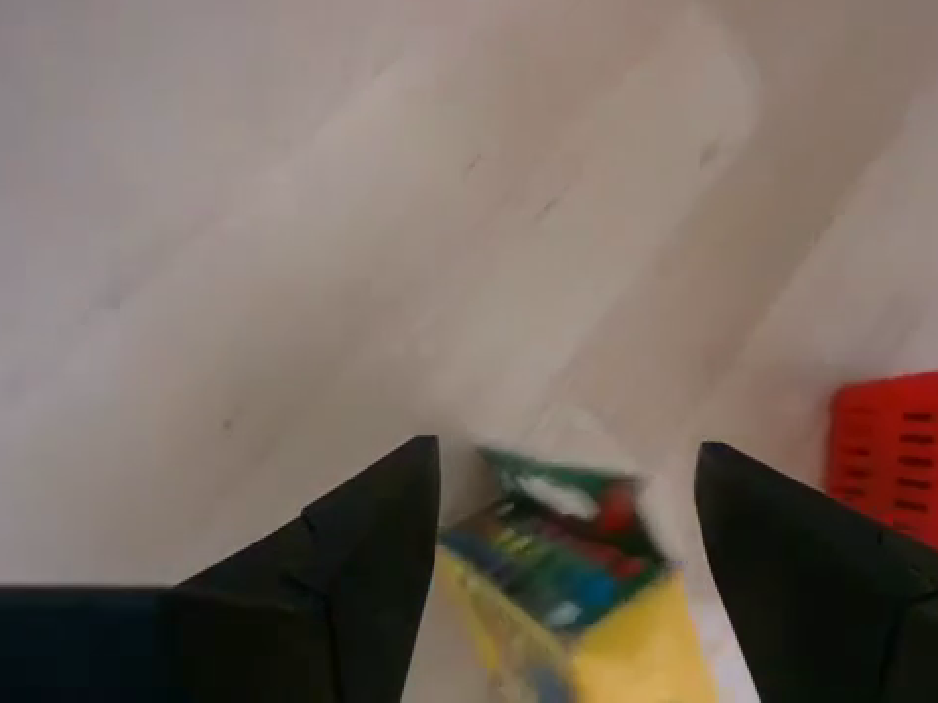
Question: Please say if the red basket at (x=907, y=420) is on the left or right of the tool.
(a) right
(b) left
Answer: a

Question: What move do the gripper fingers need, in their own frame, to reach the yellow-and-green crayon box at (x=540, y=534)?
(a) left 0.1 cm, then down 3.7 cm, then forward 3.4 cm
(b) left 0.1 cm, then up 3.7 cm, then forward 3.4 cm
Answer: a

Question: What's the approach-axis offset to the red basket at (x=907, y=420) from the fingertips?
(a) 19.8 cm
(b) 10.2 cm
Answer: b

